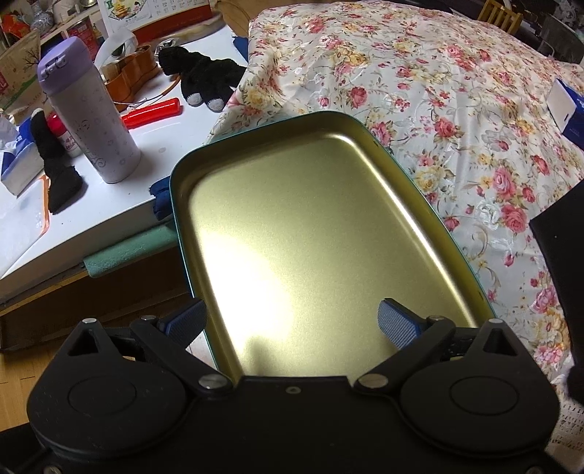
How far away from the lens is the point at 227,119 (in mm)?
242

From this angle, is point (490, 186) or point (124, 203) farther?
point (124, 203)

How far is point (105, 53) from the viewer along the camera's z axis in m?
0.268

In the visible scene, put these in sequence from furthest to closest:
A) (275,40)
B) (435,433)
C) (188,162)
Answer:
(275,40) > (188,162) > (435,433)

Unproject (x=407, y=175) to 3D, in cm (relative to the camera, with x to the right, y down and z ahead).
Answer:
(9.9, -5.5, 22.2)

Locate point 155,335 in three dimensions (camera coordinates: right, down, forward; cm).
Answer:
(-4.6, 3.2, 7.7)

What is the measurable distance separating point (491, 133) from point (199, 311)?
279 millimetres

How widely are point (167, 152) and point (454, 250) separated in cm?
32.2

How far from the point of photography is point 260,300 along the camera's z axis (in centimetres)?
20.8

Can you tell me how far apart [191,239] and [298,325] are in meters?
0.118

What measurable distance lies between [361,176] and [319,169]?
0.041 m

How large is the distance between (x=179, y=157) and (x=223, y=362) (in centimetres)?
23.2

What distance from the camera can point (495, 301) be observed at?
170mm

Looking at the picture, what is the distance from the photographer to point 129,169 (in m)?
0.276

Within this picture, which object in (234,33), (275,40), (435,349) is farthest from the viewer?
(234,33)

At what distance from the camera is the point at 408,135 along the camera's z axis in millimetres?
226

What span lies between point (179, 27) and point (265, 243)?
1.865 feet

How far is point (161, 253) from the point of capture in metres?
0.387

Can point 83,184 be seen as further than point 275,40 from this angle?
No

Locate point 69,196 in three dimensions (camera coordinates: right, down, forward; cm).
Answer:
(-29.4, -5.4, 26.3)

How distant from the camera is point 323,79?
0.290 meters

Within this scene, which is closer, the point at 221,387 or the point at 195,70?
the point at 221,387

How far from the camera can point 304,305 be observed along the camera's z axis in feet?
0.677
